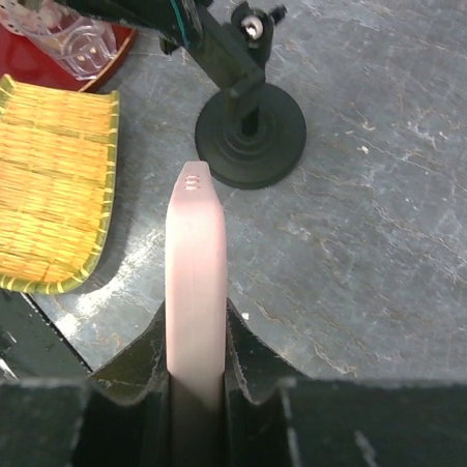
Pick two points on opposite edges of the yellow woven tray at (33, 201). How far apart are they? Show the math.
Real span ≈ 20.6 cm
Edges: (18, 290), (49, 89)
Span in pixels = √((49 − 18)² + (290 − 89)²) = 203 px
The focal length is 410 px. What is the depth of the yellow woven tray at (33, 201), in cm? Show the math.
Depth = focal length × real span / span in pixels = 410 × 20.6 / 203 = 41.6 cm
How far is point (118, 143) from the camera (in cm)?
43.5
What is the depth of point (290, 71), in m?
0.42
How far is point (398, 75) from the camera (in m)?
0.41
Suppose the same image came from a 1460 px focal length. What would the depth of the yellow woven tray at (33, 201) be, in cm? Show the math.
Depth = focal length × real span / span in pixels = 1460 × 20.6 / 203 = 148.2 cm
